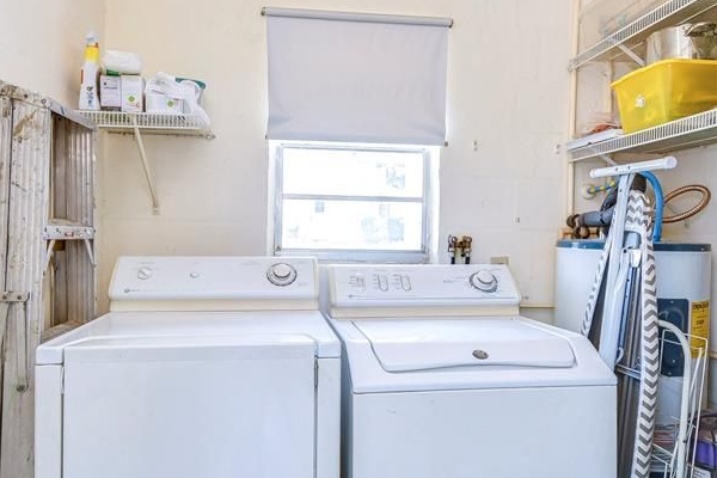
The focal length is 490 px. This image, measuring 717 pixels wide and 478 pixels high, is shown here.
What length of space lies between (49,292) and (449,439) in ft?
4.57

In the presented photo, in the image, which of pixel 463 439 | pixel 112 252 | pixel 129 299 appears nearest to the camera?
pixel 463 439

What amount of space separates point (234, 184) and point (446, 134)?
1.00 metres

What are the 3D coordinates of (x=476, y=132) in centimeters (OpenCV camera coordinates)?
(55, -51, 233)

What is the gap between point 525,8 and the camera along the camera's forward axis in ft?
7.67

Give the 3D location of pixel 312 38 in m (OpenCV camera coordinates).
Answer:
(-0.21, -0.89, 2.17)

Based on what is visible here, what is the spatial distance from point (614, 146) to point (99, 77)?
2.03m

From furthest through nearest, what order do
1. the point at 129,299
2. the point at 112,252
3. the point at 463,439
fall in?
1. the point at 112,252
2. the point at 129,299
3. the point at 463,439

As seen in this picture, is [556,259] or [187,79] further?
[556,259]

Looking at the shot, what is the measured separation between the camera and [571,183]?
7.83 feet

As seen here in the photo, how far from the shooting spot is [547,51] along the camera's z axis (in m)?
2.36

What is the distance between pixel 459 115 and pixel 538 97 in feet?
1.32

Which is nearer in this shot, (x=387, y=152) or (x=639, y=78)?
(x=639, y=78)

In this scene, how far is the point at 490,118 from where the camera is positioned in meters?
2.34

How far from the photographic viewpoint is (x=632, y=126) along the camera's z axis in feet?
6.34

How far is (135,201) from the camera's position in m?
2.11

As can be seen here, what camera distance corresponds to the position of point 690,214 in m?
2.06

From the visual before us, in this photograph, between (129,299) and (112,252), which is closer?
(129,299)

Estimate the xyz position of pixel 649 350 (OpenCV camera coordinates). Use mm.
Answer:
(903, 346, 1558)

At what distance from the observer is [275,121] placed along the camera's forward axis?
7.08 ft

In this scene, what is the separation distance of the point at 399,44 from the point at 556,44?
777mm

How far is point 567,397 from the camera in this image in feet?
4.65

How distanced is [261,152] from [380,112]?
57cm
